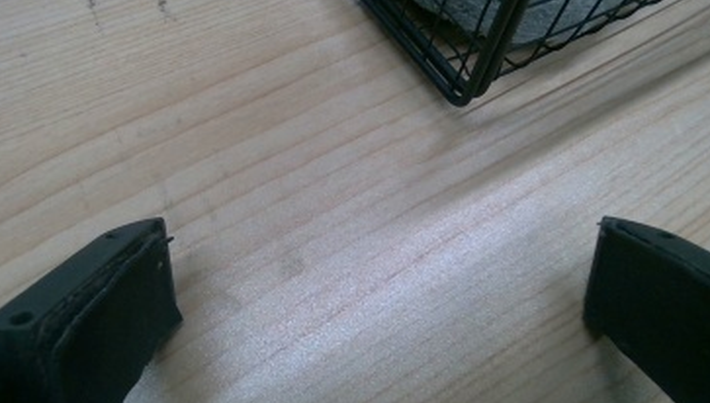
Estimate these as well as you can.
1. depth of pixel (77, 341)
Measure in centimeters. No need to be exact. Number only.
6
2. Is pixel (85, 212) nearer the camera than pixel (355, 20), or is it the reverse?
pixel (85, 212)
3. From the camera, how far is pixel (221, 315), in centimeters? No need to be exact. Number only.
10
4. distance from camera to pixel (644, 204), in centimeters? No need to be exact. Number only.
11
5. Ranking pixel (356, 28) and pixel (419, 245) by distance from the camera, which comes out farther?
pixel (356, 28)
